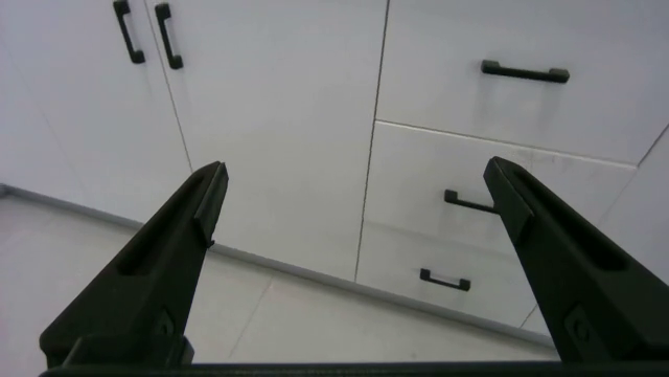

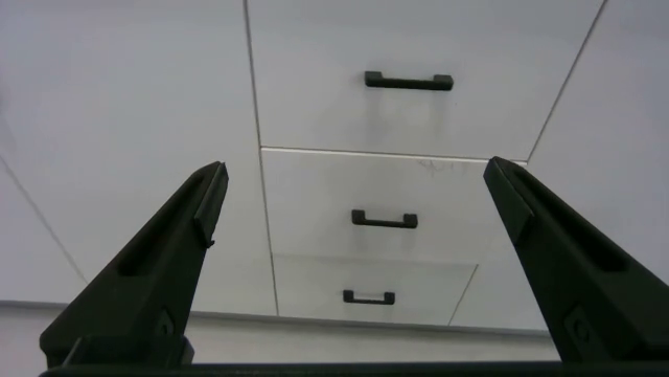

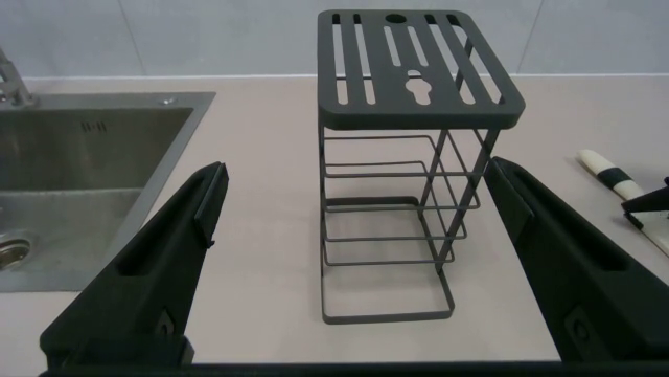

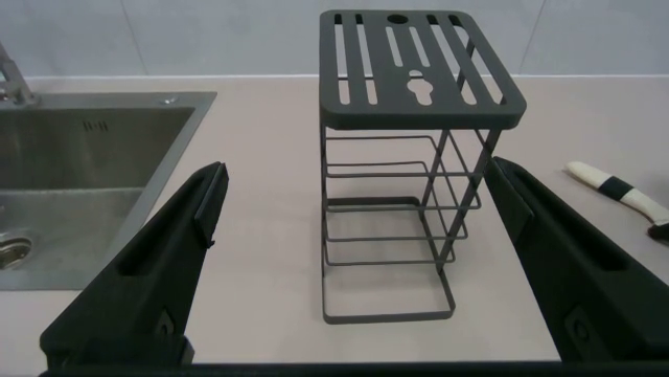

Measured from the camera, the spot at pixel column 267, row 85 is 64.1 centimetres away.
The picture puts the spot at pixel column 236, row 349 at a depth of 27.8 centimetres.
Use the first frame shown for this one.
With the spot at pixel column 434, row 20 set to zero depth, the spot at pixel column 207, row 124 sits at 20.1 centimetres.
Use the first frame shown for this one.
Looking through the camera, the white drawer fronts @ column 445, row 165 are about 53.6 centimetres away.
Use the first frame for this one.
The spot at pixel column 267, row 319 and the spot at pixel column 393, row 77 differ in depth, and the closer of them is the spot at pixel column 393, row 77.
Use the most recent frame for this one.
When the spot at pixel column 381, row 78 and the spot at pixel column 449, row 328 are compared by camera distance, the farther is the spot at pixel column 449, row 328.
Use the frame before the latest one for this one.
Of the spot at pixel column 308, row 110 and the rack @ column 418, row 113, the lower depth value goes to the rack @ column 418, row 113.
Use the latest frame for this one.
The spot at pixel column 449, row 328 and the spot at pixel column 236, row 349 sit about 17.8 centimetres from each other.
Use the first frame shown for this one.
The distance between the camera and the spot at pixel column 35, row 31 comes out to 62.5 centimetres.
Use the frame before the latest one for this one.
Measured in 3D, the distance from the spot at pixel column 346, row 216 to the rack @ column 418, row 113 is 22.4 centimetres.
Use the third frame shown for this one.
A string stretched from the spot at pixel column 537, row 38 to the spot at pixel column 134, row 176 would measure 80.9 centimetres.
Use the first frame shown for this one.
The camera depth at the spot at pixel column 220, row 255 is 89.8 centimetres.
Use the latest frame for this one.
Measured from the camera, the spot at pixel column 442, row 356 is 27.4 centimetres away.
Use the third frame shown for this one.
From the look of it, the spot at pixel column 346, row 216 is 38.2 centimetres from the camera.
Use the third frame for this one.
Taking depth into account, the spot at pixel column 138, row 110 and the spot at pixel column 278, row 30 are 28.1 centimetres apart.
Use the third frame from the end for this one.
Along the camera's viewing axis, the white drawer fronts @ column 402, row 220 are 52.8 centimetres out.
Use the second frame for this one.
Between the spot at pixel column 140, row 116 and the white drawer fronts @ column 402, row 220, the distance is 39.0 centimetres.
